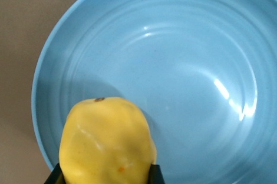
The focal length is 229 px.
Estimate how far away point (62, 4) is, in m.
0.172
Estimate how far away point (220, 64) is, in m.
0.169
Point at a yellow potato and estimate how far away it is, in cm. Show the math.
Pixel: (108, 162)
Edge pixels: (64, 176), (154, 147)
Size in the image = sqrt((154 - 64)^2 + (176 - 147)^2) = 95 px
Actual size: about 6.1 cm
Distance from the camera = focal length * actual size / size in the image = 229 * 6.1 / 95 = 14.7 cm
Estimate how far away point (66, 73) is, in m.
0.169
